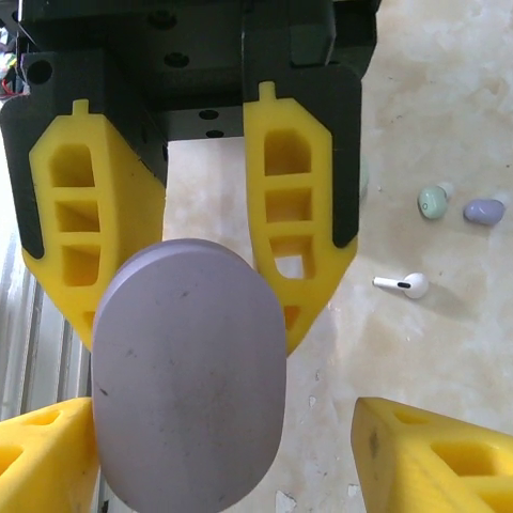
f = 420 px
Which side of centre, right or left, is the only one the lavender earbud located at x=484, y=211 is present in? right
Nudge the lavender earbud located at x=484, y=211 a little rightward in the picture: are the white stemmed earbud located at x=404, y=284 and the lavender earbud located at x=484, y=211 then further apart or closer together? further apart
Would nudging the camera rightward bring the white stemmed earbud located at x=404, y=284 closer to the middle of the view? yes
Is the mint green earbud located at x=433, y=201 most distant from the right or left edge of the photo? left
